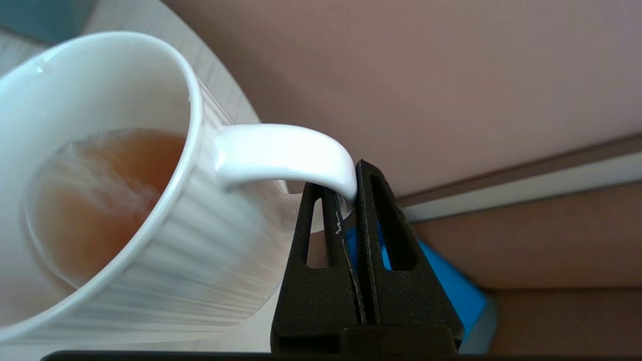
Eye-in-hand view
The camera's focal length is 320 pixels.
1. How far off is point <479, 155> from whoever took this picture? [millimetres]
404 millimetres
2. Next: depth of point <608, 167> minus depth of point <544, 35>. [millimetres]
82 millimetres
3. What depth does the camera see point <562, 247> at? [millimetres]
408 millimetres
